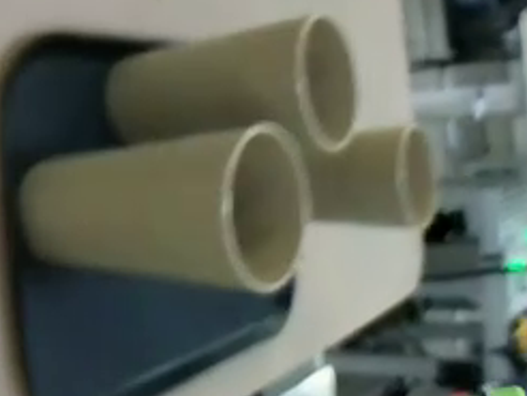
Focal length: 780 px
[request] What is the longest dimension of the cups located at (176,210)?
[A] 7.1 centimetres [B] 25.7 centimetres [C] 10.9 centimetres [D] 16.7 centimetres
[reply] D
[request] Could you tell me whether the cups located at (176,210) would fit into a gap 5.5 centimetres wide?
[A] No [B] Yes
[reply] A
